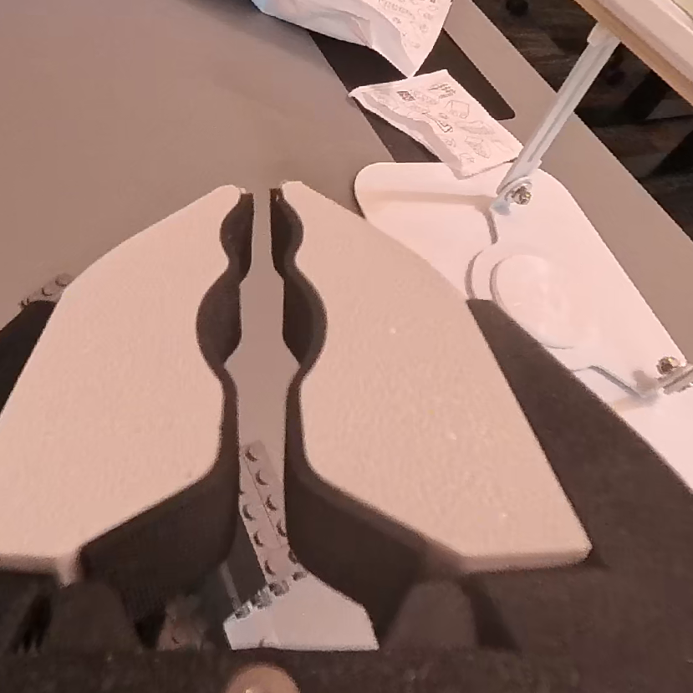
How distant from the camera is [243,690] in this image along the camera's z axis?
56mm

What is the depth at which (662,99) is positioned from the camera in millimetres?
1980

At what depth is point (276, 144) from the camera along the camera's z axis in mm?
401

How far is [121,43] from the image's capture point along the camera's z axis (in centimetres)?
39.8

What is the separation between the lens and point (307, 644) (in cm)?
27.0

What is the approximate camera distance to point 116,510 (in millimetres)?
69

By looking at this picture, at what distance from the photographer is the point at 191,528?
7.2cm

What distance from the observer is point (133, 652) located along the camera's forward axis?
56 millimetres

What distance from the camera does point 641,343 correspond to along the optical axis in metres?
0.418
